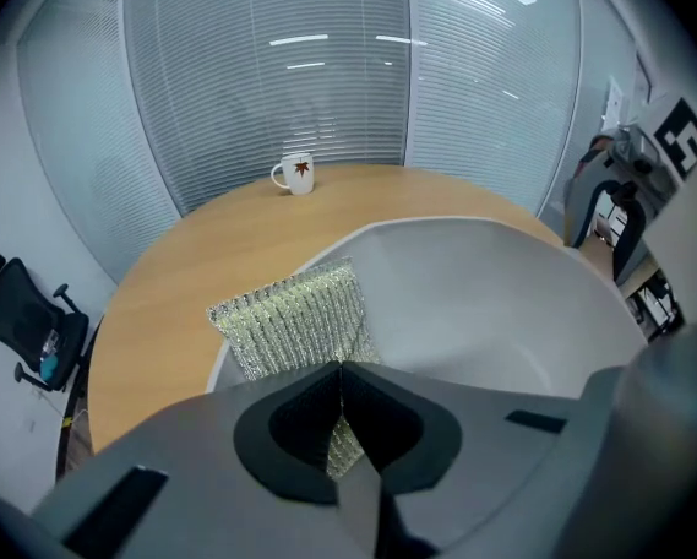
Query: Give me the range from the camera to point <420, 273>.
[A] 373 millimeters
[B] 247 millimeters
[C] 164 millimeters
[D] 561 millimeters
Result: C
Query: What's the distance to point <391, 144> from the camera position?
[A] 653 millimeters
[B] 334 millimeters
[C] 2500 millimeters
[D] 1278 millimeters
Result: A
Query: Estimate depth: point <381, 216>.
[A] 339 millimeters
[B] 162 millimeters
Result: A
